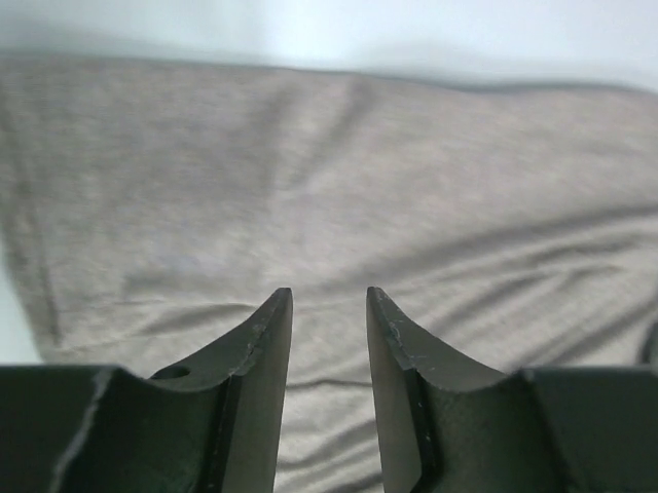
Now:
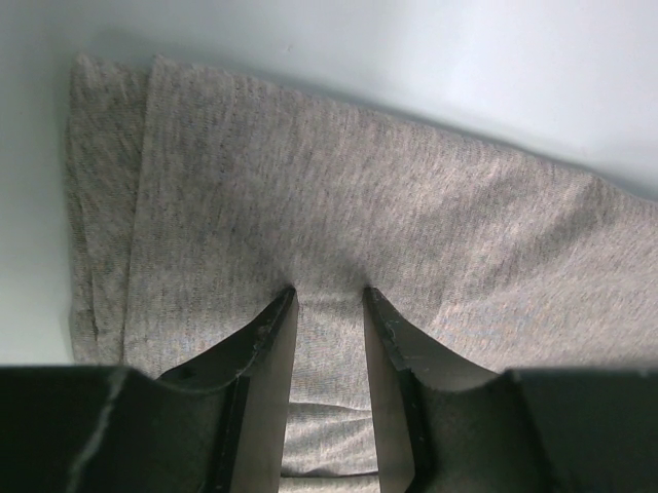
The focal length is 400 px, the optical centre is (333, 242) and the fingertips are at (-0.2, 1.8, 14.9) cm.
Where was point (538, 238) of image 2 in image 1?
[332, 129]
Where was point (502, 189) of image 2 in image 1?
[283, 99]
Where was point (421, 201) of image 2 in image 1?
[224, 120]
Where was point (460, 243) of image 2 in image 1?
[267, 145]
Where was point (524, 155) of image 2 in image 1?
[288, 71]
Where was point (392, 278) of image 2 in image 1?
[226, 181]
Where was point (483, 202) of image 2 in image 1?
[272, 111]
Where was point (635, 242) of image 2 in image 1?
[411, 116]
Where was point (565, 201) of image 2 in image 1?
[341, 98]
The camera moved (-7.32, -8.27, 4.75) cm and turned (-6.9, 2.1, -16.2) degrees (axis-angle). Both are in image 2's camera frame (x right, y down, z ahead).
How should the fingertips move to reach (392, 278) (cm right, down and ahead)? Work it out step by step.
In image 1: (226, 181)
Lens distortion: small
Without the rotation = (226, 181) rotated by (6.9, -2.1, 16.2) degrees = (236, 99)
Parallax in y = 99 - 278 = -179 px
Pixels from centre = 99 - 242 = -143 px
Depth = (focal length · move down - pixels from centre · move ahead) / parallax = (400 · (-8.27) - (-143) · 4.75) / (-179) = (-3308 - (-679.25)) / (-179) = -2628.75 / (-179) = 14.7 cm
Right of the camera = (x - centre x) · depth / focal length = (392 - 333) · 14.7 / 400 = 2.2 cm
Down from the camera = (y - centre y) · depth / focal length = (278 - 242) · 14.7 / 400 = 1.3 cm
From the fingertips = (right, down, depth) - fingertips = (2.2, 1.3, 14.7) - (-0.2, 1.8, 14.9) = (2.4, -0.5, -0.2) cm
Would the fingertips close on that exact spot? maybe
